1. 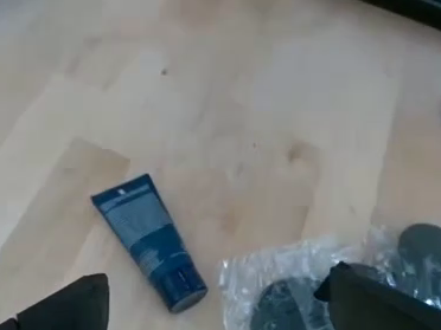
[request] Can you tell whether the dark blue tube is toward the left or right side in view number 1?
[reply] Left.
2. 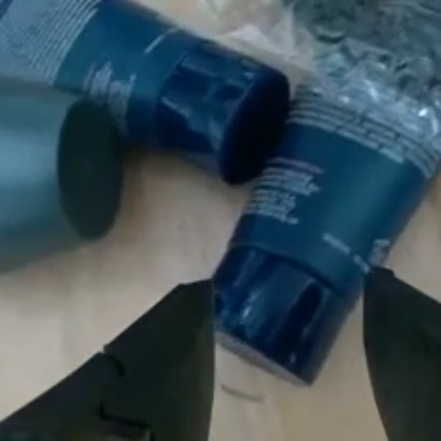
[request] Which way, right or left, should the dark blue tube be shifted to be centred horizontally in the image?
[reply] Left.
